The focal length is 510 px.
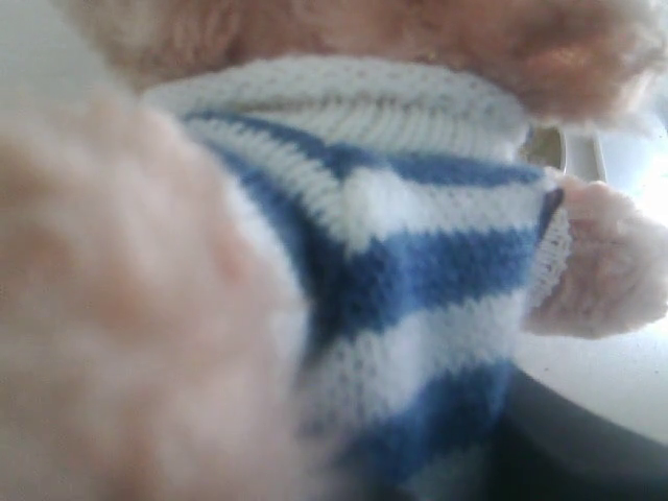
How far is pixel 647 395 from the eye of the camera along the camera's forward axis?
1.244ft

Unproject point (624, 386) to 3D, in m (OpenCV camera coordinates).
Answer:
(0.209, 0.114, 0.370)

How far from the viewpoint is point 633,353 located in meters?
0.392

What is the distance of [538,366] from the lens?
13.24 inches

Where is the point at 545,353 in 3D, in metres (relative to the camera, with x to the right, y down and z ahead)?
(0.142, 0.084, 0.344)

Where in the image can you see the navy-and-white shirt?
[418, 262]

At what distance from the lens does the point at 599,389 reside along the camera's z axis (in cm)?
35.6

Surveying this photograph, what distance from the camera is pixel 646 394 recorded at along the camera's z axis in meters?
0.379

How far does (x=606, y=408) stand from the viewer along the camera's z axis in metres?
0.352

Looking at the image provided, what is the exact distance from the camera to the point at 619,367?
376mm

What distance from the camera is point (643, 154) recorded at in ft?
1.763
